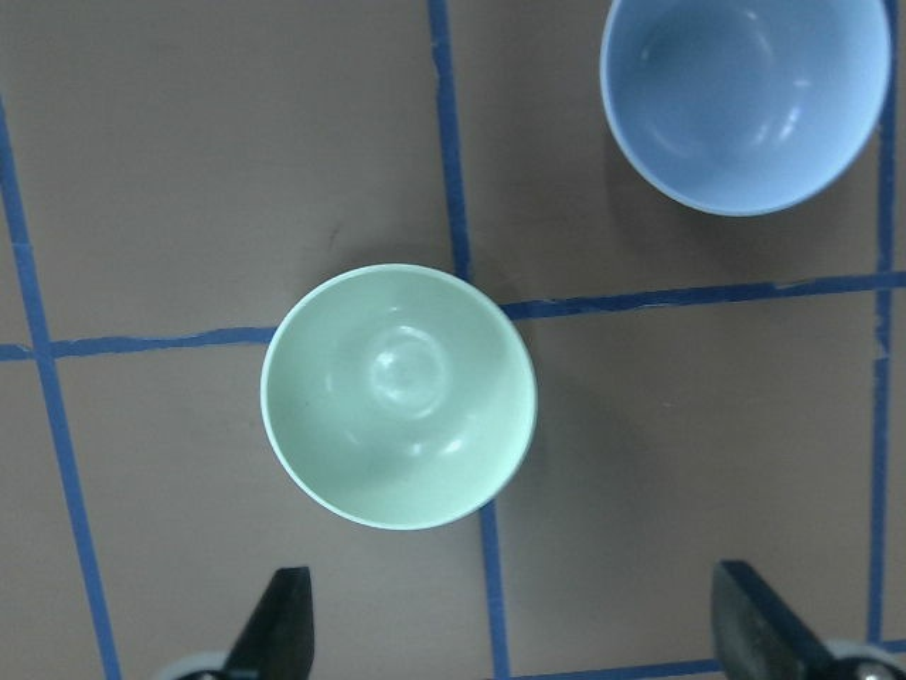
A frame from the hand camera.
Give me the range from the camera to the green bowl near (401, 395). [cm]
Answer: 37.1cm
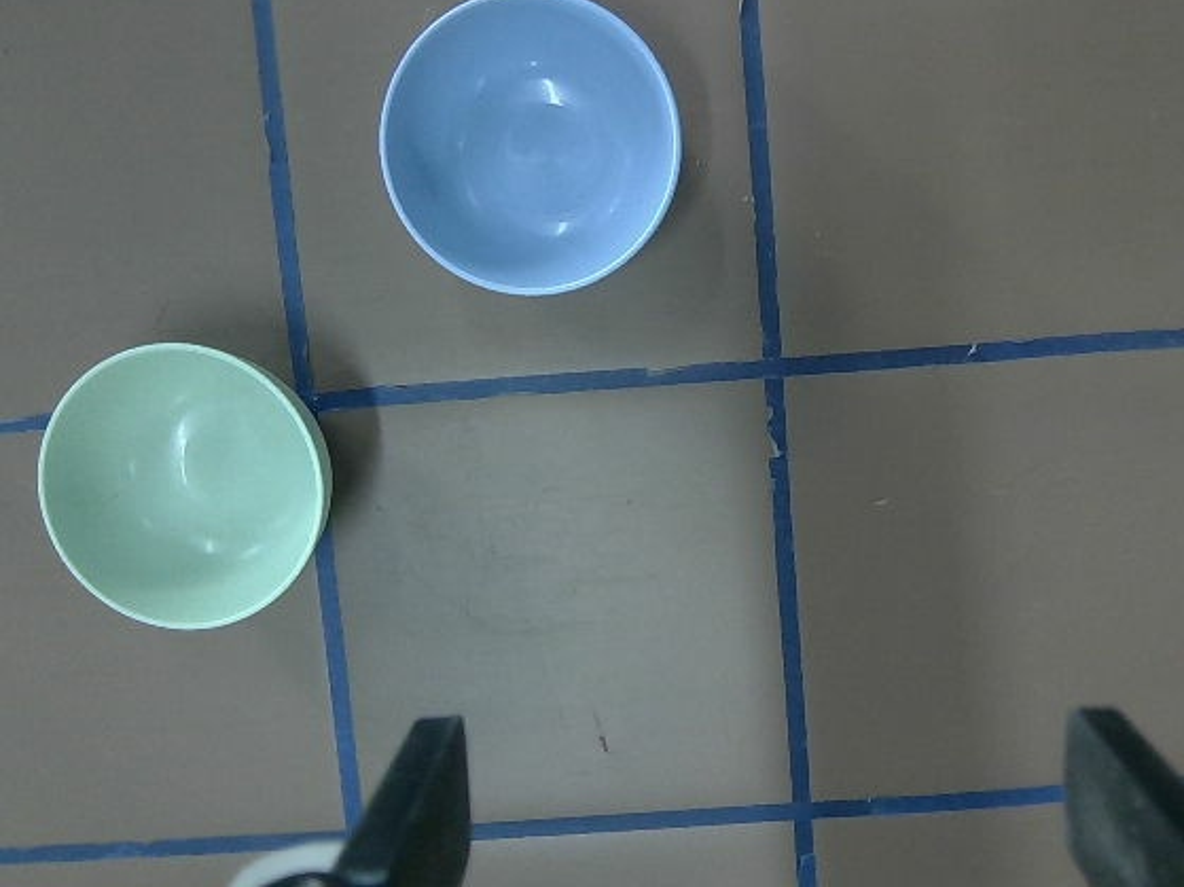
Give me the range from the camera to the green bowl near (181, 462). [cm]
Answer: 50.2cm
